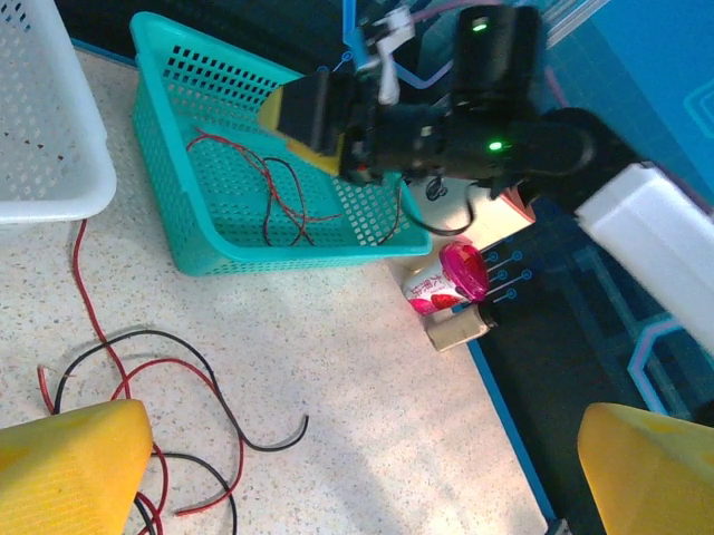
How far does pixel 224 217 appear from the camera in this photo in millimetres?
487

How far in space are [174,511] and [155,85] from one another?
0.336 meters

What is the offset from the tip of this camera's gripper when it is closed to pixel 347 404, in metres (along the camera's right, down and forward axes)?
(-0.012, 0.120, 0.395)

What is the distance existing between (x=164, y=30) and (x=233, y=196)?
18.0cm

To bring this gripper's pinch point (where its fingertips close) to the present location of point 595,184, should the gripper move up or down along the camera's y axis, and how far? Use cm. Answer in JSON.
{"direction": "up", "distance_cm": 8.9}

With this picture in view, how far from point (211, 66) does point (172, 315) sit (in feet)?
0.893

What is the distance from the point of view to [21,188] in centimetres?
31.1

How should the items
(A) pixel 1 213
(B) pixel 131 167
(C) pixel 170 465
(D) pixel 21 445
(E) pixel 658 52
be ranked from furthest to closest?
(E) pixel 658 52
(B) pixel 131 167
(C) pixel 170 465
(A) pixel 1 213
(D) pixel 21 445

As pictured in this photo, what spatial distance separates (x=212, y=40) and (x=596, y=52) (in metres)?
0.589

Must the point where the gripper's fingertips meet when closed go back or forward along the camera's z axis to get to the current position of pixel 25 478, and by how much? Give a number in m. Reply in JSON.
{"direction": "back", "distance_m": 0.031}

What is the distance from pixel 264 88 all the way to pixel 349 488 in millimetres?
463

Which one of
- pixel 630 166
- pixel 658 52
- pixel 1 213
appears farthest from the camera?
pixel 658 52

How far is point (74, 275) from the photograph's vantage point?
1.130 feet

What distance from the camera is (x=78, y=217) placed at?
262mm

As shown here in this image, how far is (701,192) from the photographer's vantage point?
0.596m

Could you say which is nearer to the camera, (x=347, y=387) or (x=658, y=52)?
(x=347, y=387)

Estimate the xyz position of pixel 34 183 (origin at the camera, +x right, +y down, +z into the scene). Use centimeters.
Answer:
(-22.9, -5.9, 30.4)

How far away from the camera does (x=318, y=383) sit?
473mm

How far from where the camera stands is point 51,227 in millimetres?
349

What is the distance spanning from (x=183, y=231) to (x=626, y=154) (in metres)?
0.346

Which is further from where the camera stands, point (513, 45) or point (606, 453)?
point (513, 45)

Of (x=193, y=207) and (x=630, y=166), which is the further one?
(x=193, y=207)

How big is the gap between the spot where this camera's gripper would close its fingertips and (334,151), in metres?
0.270

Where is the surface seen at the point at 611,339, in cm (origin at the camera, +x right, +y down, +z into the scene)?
(39.3, 11.2, 66.4)

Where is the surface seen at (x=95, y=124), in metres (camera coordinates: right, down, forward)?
(-0.180, -0.098, 0.295)

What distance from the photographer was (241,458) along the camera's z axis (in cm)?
36.8

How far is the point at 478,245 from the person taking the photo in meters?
0.688
